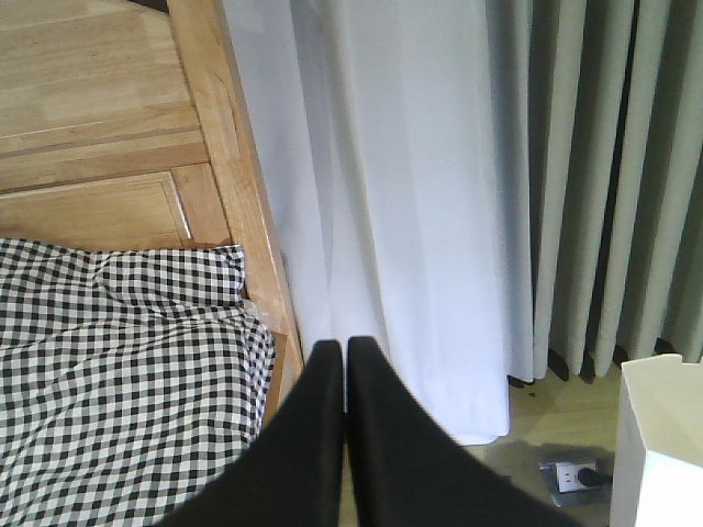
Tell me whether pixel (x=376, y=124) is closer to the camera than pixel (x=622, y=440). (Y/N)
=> N
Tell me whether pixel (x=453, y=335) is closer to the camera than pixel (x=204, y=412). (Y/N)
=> N
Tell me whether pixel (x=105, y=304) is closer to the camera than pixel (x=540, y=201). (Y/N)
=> Y
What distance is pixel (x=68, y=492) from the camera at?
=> Estimated at 61.9 centimetres.
